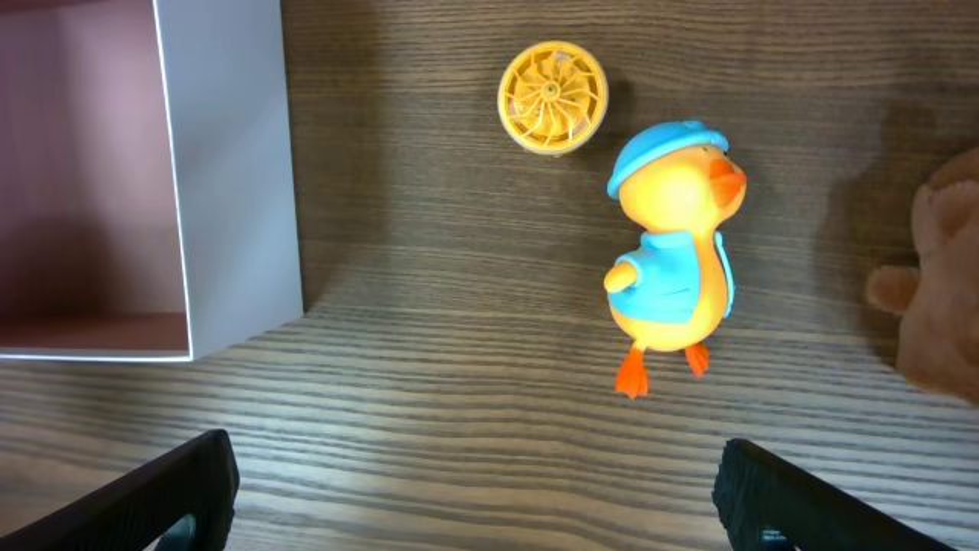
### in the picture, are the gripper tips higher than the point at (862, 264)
No.

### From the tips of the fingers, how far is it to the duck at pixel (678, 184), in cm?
Distance is 15.5 cm.

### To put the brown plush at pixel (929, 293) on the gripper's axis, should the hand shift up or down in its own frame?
The gripper should go down.

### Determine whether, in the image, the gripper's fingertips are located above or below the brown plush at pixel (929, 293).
The gripper's fingertips appear below the brown plush at pixel (929, 293) in the image.

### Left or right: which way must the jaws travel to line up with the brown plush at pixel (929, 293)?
My answer: right.

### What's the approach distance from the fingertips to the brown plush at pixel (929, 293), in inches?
About 4.7 in along the axis.

